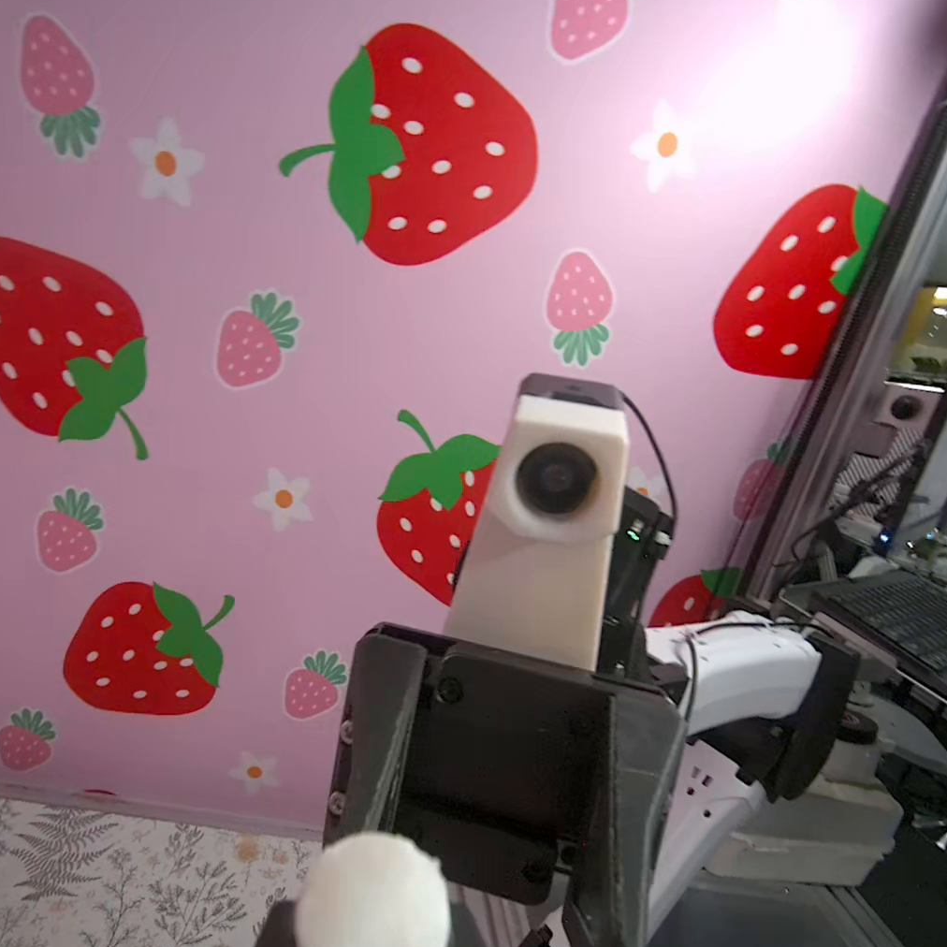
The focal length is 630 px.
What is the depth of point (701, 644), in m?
0.400
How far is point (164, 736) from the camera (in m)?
0.742
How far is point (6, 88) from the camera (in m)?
0.526
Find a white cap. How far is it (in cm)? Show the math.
Location: (373, 911)
Edges: (296, 939), (449, 939)
Span in pixels = 449 - 296 = 153 px
Actual span ~ 1.7 cm
Distance from the camera = focal length * actual span / span in pixels = 630 * 1.7 / 153 = 7.0 cm
